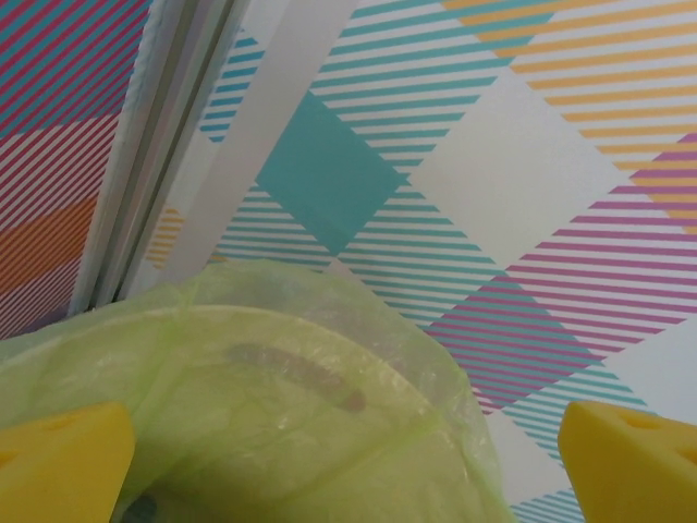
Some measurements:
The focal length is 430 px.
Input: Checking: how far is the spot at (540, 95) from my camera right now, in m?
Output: ~0.225 m.
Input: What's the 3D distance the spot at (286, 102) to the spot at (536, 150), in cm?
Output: ~16.3 cm.
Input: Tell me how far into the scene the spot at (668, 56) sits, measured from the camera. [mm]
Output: ~196 mm.
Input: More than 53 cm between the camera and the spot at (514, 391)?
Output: No.
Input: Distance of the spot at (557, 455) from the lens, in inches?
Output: ~13.0 in.
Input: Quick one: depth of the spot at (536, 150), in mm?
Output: ~238 mm.
